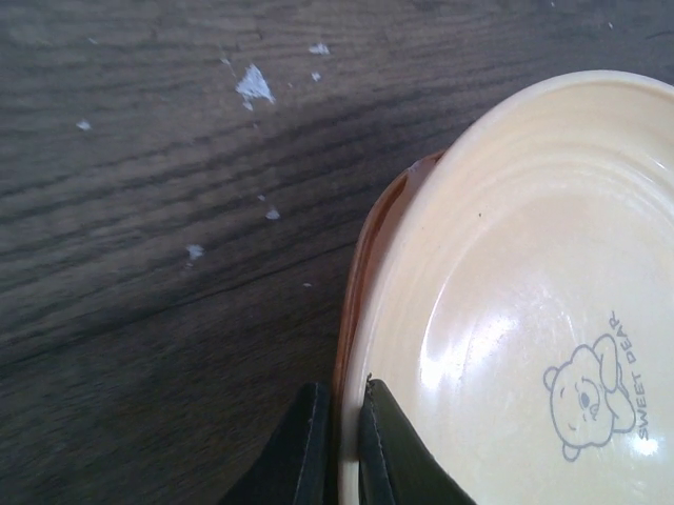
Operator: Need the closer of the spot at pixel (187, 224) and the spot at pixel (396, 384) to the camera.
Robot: Should be the spot at pixel (396, 384).
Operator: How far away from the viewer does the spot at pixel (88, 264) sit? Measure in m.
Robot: Depth: 0.129 m.
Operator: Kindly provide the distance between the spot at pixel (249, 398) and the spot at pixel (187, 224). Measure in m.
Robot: The distance is about 0.064 m.
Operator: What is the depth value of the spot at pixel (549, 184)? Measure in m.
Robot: I'd estimate 0.148 m.
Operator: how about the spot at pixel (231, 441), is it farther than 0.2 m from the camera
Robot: No.
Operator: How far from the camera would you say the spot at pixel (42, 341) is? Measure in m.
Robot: The depth is 0.118 m.
